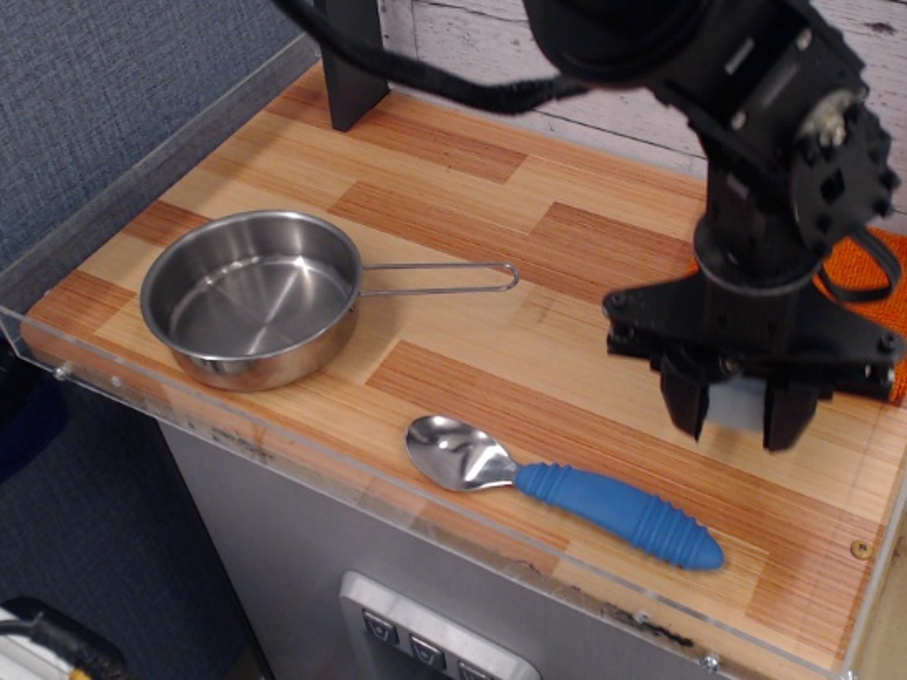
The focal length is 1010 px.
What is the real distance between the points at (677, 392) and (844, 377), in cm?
5.9
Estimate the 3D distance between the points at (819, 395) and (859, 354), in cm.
2.2
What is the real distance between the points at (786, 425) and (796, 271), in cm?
8.9
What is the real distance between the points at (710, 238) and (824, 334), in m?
0.061
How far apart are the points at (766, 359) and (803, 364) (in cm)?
1.4
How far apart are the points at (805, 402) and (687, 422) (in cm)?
5.3
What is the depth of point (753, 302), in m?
0.320
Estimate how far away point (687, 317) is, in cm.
35.2
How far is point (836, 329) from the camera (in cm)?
34.3
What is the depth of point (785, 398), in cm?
35.6
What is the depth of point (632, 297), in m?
0.360
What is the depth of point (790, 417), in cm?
36.5
